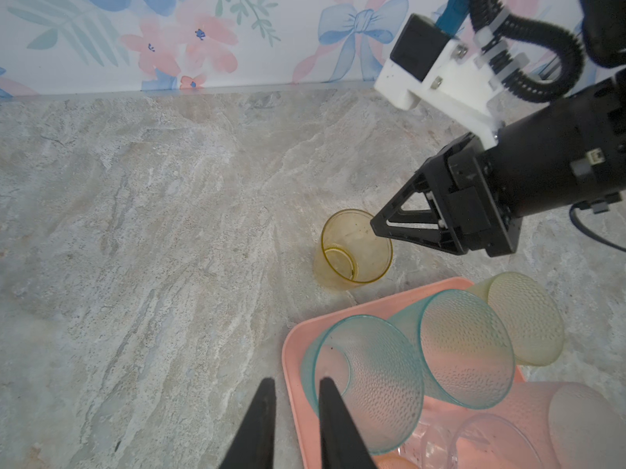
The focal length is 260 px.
Depth comparison of the surface at (238, 406) and the surface at (130, 125): the farther is the surface at (130, 125).
Of the surface at (186, 426) and the surface at (546, 251), the lower depth value goes to the surface at (186, 426).
Relative to the camera, the surface at (259, 89) sits at a depth of 42.2 centimetres.
From the lens, the surface at (88, 321) is about 25.3 centimetres away.
Seen from the camera, the surface at (323, 372) lies at a depth of 17.4 centimetres.
Measured point to point, the surface at (238, 406) and the surface at (186, 426) are 4.8 centimetres apart.
